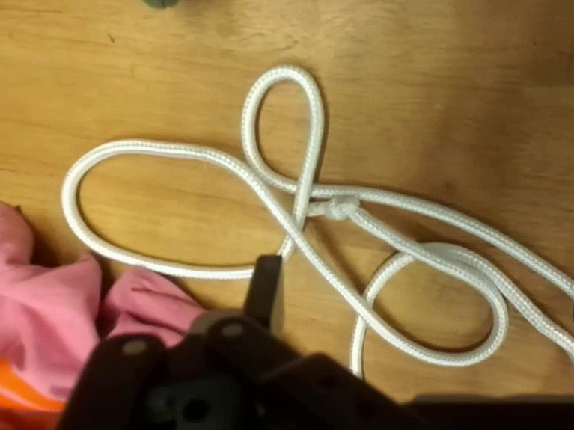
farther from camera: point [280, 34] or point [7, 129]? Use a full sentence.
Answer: Between point [280, 34] and point [7, 129], the one lying at greater depth is point [7, 129].
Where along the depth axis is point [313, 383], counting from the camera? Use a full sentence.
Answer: Point [313, 383] lies at roughly 9.1 cm from the camera.
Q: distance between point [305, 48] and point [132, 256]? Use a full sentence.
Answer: The estimated distance from point [132, 256] to point [305, 48] is 12.5 cm.
